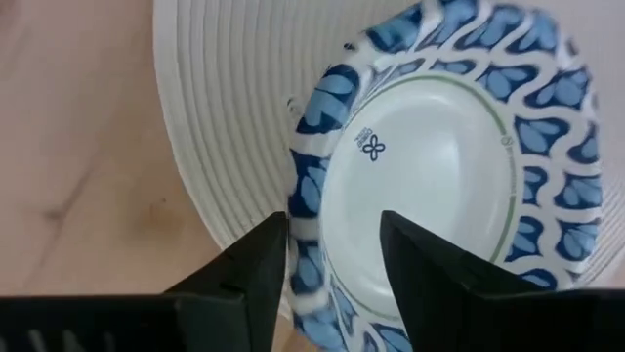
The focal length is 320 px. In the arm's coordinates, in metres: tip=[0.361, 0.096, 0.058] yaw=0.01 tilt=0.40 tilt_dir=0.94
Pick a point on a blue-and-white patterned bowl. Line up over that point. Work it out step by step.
Blue-and-white patterned bowl: at (486, 48)
Going straight down, the gripper lands at: (308, 207)
Error right in the image ≈ 0.075 m
Error up in the image ≈ 0.074 m
Image right, in the arm's axes = (cos(yaw), sin(yaw)) = (cos(0.01), sin(0.01)) = (1.000, 0.010)
Image up, in the arm's axes = (-sin(yaw), cos(yaw)) = (-0.010, 1.000)
Move = error right × image right + error up × image up = 0.075 × (1.000, 0.010) + 0.074 × (-0.010, 1.000) = (0.074, 0.075) m
New position = tip + move = (0.361, 0.096) + (0.074, 0.075) = (0.435, 0.171) m
Distance to move = √(0.074² + 0.075²) = 0.105 m
Lined up to begin with (within 0.02 m)? 0.105 ≥ 0.02, so no
